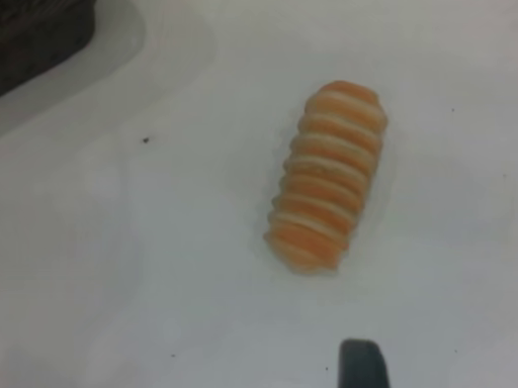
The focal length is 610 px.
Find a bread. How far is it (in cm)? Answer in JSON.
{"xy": [327, 175], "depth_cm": 41.8}
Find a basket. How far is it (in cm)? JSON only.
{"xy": [14, 34], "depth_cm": 45.2}
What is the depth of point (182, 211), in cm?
46.4
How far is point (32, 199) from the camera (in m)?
0.477
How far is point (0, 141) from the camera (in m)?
0.496
